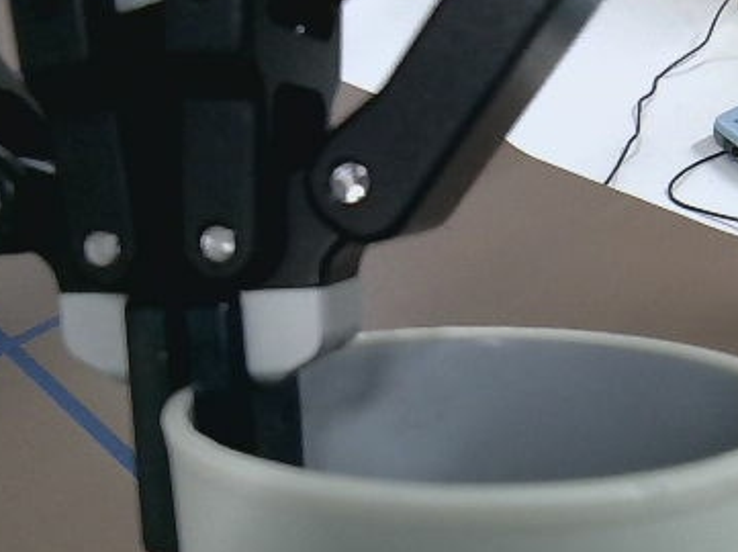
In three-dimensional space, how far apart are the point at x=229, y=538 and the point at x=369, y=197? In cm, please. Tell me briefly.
approx 4.8 cm
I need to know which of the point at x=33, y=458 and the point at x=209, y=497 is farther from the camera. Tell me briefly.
the point at x=33, y=458
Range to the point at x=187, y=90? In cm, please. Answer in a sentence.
It's about 13.2 cm away.
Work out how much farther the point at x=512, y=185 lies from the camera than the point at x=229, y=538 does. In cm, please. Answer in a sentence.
The point at x=512, y=185 is 60.9 cm farther back.
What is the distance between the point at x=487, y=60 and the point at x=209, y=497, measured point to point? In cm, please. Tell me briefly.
Around 6.3 cm, point to point.
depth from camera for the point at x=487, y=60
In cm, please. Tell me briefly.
11.7 cm.
